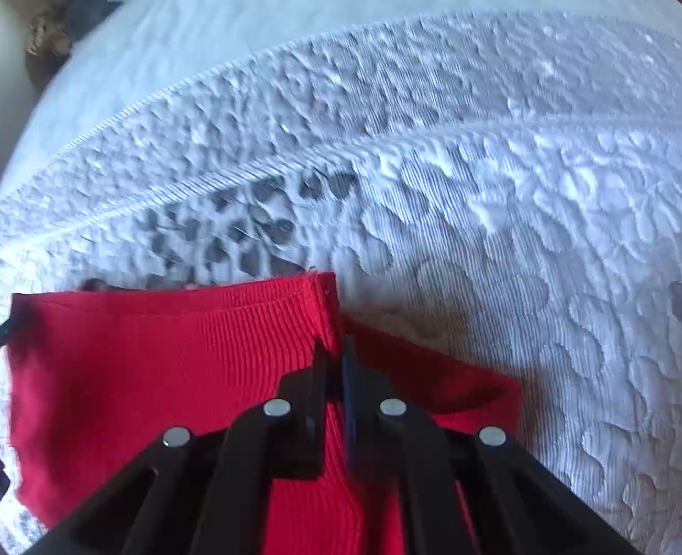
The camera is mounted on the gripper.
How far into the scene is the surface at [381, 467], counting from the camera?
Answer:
7.0 centimeters.
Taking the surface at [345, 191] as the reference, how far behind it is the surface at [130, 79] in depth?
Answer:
15.0 centimeters.
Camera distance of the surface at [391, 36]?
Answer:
22.8 centimeters.
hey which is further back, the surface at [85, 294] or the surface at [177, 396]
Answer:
The surface at [85, 294].
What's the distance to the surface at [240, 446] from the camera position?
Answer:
6.4 centimeters.
